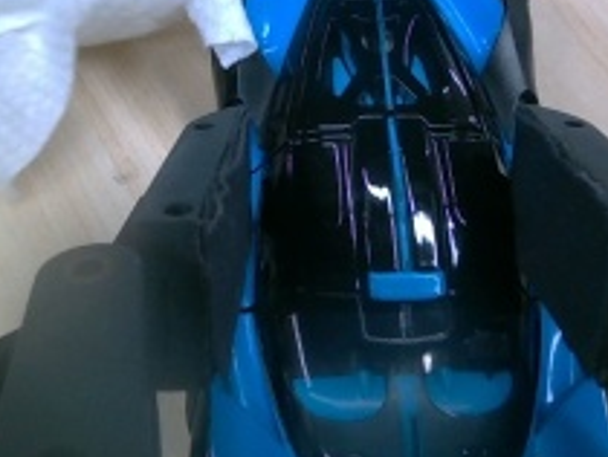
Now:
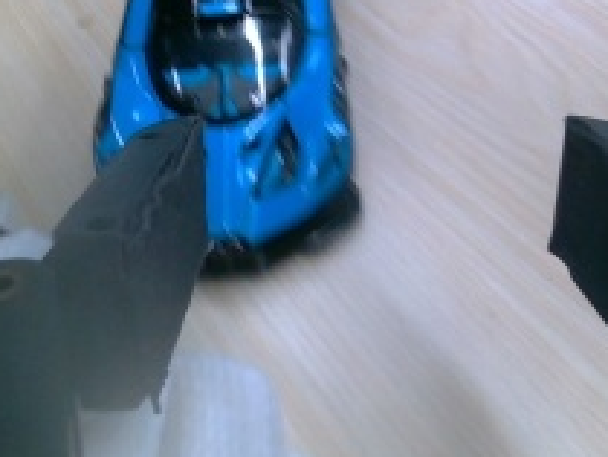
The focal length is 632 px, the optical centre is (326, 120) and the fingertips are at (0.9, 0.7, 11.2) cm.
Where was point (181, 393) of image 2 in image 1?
out of view
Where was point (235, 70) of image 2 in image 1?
[431, 400]
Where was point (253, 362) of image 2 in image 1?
out of view
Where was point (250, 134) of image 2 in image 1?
out of view
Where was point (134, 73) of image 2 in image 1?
[236, 374]
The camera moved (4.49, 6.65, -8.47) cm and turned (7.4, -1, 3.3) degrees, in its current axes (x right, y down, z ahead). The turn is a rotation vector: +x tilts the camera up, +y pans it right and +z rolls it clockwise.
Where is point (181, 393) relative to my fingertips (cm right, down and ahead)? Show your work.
Match in image 1: out of view, so can't triangulate
Depth by eye ≈ 14.1 cm
Right of the camera = (x - centre x) · depth / focal length = (181 - 326) · 14.1 / 632 = -3.2 cm
Down from the camera = (y - centre y) · depth / focal length = (393 - 120) · 14.1 / 632 = 6.1 cm
From the fingertips = (right, down, depth) - fingertips = (-3.2, 6.1, 14.1) - (0.9, 0.7, 11.2) = (-4.1, 5.4, 2.9) cm
Would closing now pinch that exact spot? no
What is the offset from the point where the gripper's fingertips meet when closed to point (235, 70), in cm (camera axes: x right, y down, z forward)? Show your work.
Match in image 1: (431, 400)
Lens distortion: small
Corrected for the turn = (431, 400) rotated by (-7.4, 1, -3.3) degrees = (470, 498)
Parallax in y = 498 - 70 = 428 px
Pixels from centre = 498 - 120 = 378 px
Depth = (focal length · move down - pixels from centre · move ahead) / parallax = (632 · 6.65 - 378 · (-8.47)) / 428 = (4202.8 - (-3201.66)) / 428 = 7404.46 / 428 = 17.3 cm
Right of the camera = (x - centre x) · depth / focal length = (235 - 326) · 17.3 / 632 = -2.5 cm
Down from the camera = (y - centre y) · depth / focal length = (70 - 120) · 17.3 / 632 = -1.4 cm
From the fingertips = (right, down, depth) - fingertips = (-2.5, -1.4, 17.3) - (0.9, 0.7, 11.2) = (-3.4, -2.1, 6.1) cm
Would closing now pinch that exact spot? no
